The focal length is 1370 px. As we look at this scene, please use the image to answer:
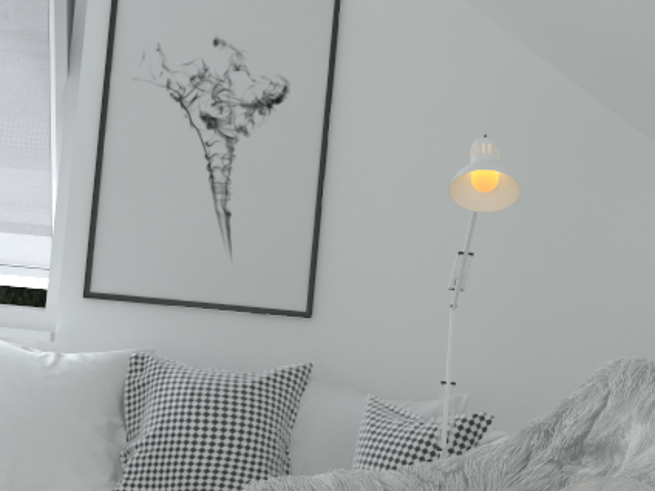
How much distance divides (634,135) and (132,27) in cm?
163

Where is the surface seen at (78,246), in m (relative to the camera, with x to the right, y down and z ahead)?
(-0.79, 0.00, 4.33)

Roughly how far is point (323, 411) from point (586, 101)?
4.46 ft

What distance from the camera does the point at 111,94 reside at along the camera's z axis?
172 inches

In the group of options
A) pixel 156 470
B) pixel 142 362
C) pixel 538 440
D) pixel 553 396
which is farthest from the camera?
pixel 553 396

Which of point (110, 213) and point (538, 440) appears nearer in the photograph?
point (538, 440)

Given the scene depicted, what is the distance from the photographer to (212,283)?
14.1 ft

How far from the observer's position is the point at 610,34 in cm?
379

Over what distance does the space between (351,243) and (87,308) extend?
86 cm

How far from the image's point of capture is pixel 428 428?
3.44 meters

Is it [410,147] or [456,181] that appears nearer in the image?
[456,181]

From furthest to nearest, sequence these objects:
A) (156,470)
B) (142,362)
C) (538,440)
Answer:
1. (142,362)
2. (156,470)
3. (538,440)

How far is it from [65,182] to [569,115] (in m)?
1.64

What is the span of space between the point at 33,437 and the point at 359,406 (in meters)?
0.90

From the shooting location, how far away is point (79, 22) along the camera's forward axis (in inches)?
178

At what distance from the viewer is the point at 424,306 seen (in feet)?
14.2

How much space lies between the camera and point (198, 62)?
437 cm

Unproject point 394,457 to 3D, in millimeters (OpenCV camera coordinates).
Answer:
(170, 536, 3433)

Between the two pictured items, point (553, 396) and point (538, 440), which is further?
point (553, 396)

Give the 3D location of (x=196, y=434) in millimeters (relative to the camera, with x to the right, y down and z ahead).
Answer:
(-354, 513, 3694)

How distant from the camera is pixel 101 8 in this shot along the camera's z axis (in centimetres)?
439

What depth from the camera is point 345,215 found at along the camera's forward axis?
434 centimetres

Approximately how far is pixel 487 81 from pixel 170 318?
125cm
